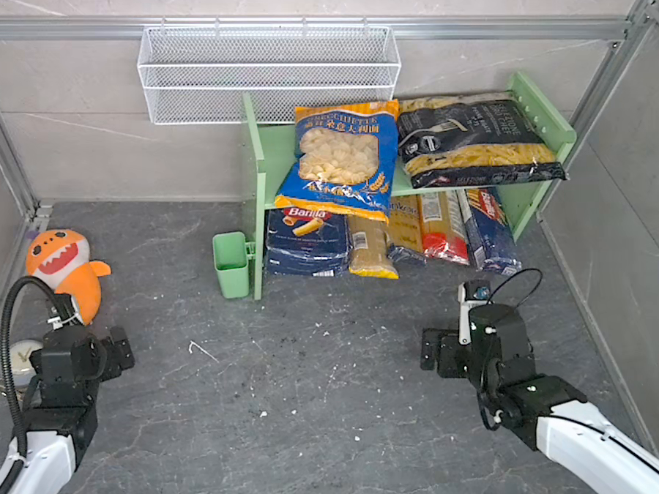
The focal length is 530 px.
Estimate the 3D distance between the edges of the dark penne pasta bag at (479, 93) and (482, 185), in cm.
17.8
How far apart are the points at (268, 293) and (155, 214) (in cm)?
34.0
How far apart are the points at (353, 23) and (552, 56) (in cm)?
39.1
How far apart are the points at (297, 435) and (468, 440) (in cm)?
28.3
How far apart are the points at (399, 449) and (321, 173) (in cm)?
47.0
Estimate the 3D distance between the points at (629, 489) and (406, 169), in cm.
51.0
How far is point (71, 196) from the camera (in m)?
1.276
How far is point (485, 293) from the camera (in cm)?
74.2
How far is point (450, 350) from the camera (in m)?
0.782
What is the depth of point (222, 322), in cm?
102.8
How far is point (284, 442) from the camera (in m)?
0.882
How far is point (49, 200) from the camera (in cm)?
126.7
